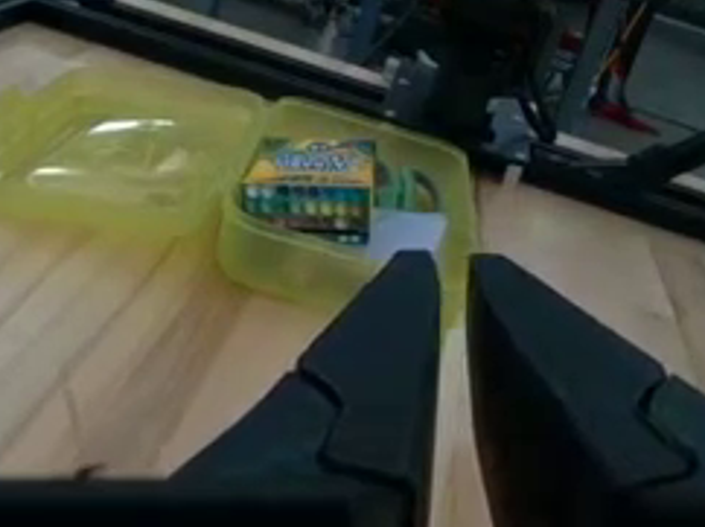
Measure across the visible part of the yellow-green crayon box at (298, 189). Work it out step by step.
Actual span ≈ 7.4 cm
Edge pixels: (243, 188), (374, 192)
Span in the image = √((374 - 243)² + (192 - 188)²) = 131 px
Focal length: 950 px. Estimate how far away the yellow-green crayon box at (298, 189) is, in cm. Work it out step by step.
Depth = focal length × actual span / span in the image = 950 × 7.4 / 131 = 53.7 cm
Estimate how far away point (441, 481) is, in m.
0.399
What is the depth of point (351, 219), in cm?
52.4
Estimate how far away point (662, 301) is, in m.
0.632
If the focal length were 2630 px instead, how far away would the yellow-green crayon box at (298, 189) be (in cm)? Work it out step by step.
Depth = focal length × actual span / span in the image = 2630 × 7.4 / 131 = 148.6 cm
